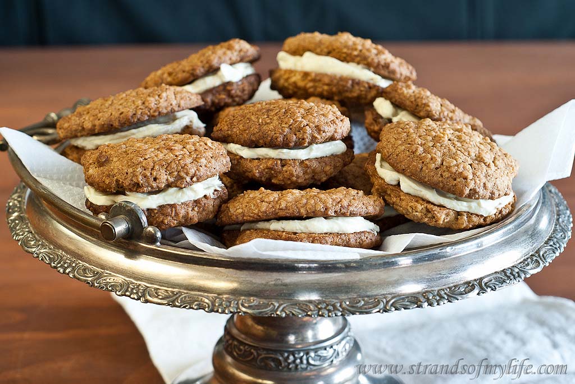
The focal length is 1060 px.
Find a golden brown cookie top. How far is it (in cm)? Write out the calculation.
Location: (298, 205)
Edges: (220, 209), (382, 201)
Size in the image = √((382 − 220)² + (209 − 201)²) = 162 px
True size ≈ 7.1 cm
Depth = focal length × true size ÷ size in the image = 1060 × 7.1 ÷ 162 = 46.5 cm
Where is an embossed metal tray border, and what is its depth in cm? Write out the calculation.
Location: (284, 308)
Edges: (22, 248), (542, 268)
Size in the image = √((542 − 22)² + (268 − 248)²) = 520 px
True size ≈ 21.5 cm
Depth = focal length × true size ÷ size in the image = 1060 × 21.5 ÷ 520 = 43.8 cm
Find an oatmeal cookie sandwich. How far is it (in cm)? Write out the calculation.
Location: (303, 217)
Edges: (218, 216), (381, 214)
Size in the image = √((381 − 218)² + (216 − 214)²) = 163 px
True size ≈ 7.2 cm
Depth = focal length × true size ÷ size in the image = 1060 × 7.2 ÷ 163 = 46.8 cm
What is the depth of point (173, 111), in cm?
51.9
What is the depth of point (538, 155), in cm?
53.9
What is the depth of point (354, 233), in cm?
46.8
